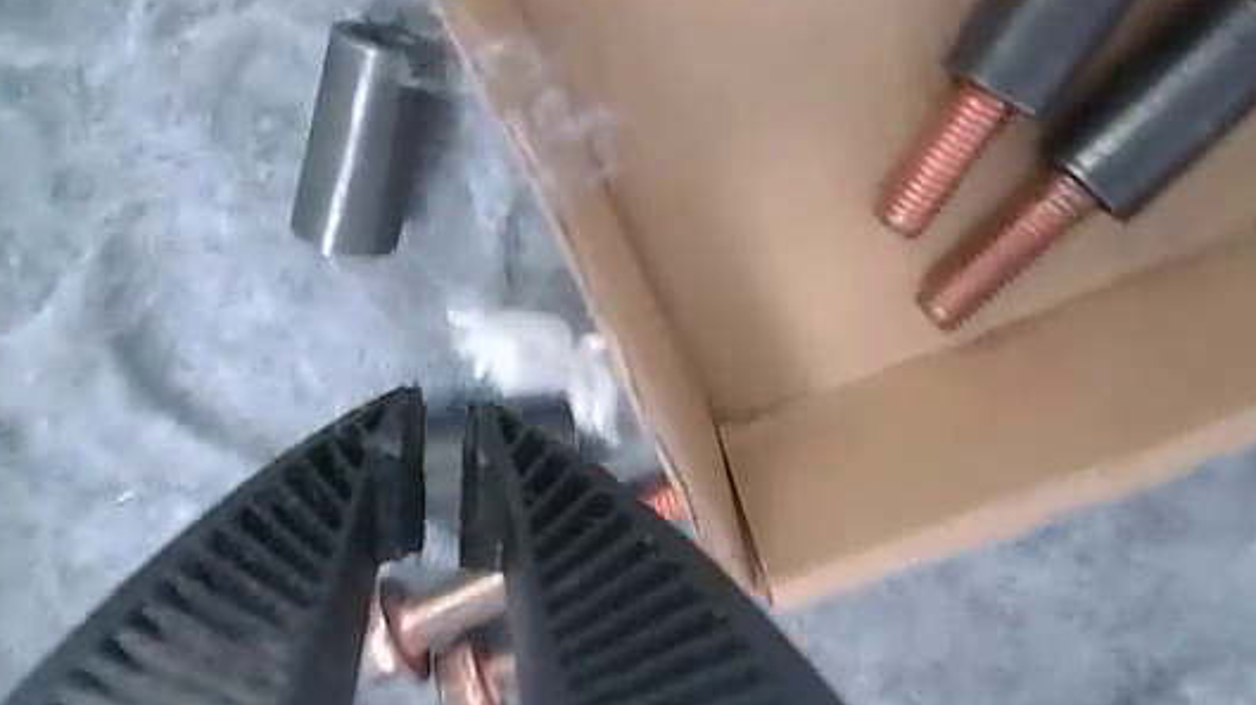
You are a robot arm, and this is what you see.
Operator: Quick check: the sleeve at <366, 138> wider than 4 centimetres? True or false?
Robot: False.
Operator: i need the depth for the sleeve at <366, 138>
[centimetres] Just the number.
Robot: 16.5
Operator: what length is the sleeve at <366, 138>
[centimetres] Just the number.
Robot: 3.7
